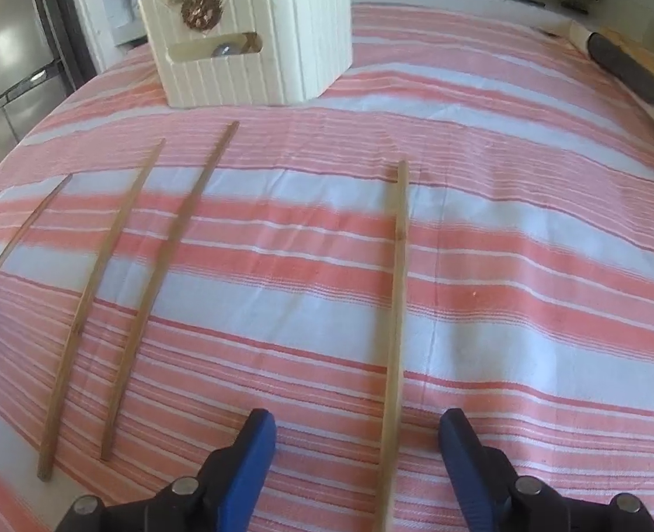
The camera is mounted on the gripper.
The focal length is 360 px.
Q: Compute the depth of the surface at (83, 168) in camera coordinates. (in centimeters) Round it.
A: 26 centimeters
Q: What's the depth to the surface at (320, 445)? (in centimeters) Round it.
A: 11 centimeters
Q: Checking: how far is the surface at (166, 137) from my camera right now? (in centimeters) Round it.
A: 26 centimeters
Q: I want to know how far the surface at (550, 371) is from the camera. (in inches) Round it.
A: 5 inches
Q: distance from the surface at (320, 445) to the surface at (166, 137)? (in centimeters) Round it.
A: 26 centimeters
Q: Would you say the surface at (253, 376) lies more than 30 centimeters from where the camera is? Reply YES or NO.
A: NO
